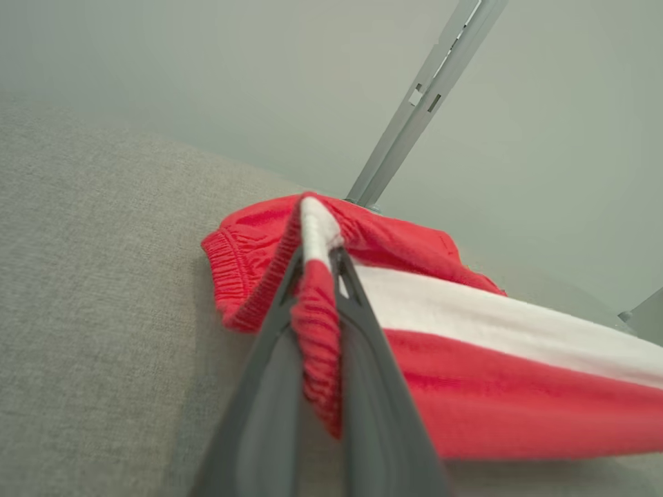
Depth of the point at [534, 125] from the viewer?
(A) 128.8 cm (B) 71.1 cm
B
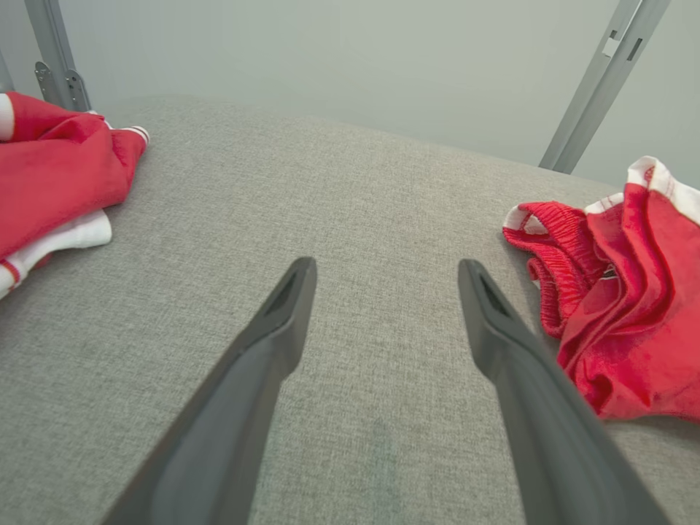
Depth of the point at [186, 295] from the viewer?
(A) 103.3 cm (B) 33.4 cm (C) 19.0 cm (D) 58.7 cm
C
